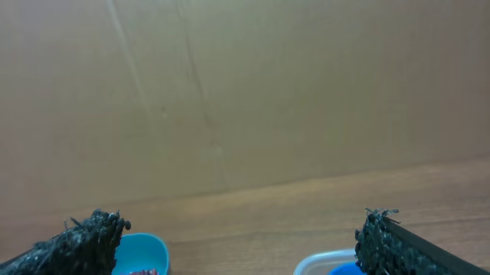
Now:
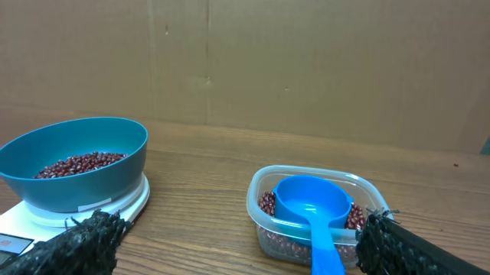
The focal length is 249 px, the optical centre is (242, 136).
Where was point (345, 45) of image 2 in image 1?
[347, 79]
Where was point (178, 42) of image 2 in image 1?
[177, 120]
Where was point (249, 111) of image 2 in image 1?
[266, 168]
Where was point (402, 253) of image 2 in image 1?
on the gripper
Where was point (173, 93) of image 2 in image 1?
[185, 169]
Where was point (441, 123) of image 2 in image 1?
[480, 129]
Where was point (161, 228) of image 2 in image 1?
out of view
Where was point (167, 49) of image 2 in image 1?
[168, 129]
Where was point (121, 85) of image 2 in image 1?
[134, 173]
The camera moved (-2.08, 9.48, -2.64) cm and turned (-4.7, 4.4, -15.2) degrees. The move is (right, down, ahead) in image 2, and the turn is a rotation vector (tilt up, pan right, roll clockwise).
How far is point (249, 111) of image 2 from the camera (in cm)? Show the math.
In image 1: (266, 168)
Lens distortion: small
Corrected for the turn = (266, 168) rotated by (4.7, -4.4, 15.2) degrees = (240, 150)
Shift in y = 150 - 111 = 39 px
Pixels from centre = 150 - 136 = 14 px
Depth = (focal length * move down - pixels from centre * move ahead) / shift = (249 * 9.48 - 14 * (-2.64)) / 39 = (2360.52 - (-36.96)) / 39 = 2397.48 / 39 = 61.5 cm
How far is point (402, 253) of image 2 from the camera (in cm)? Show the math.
In image 1: it moves with the camera, so can't triangulate
Depth ~ 7.4 cm
